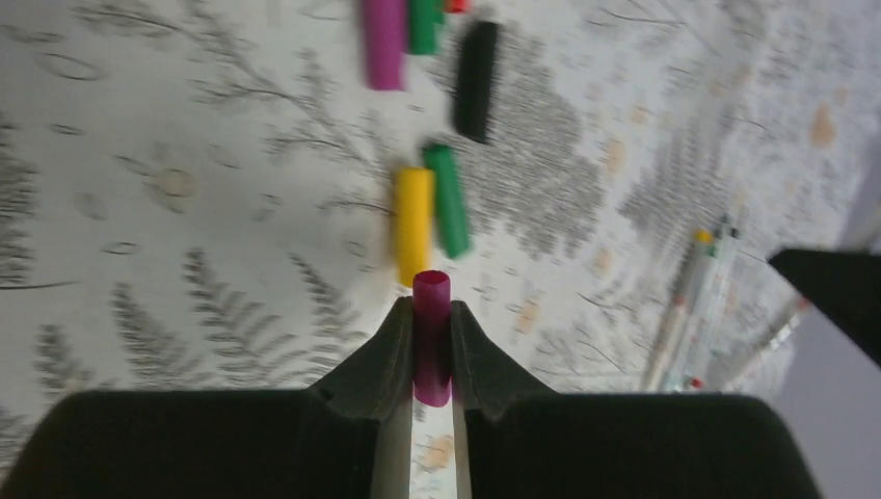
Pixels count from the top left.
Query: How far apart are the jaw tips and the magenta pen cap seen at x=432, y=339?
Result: About 2.4 centimeters straight-line.
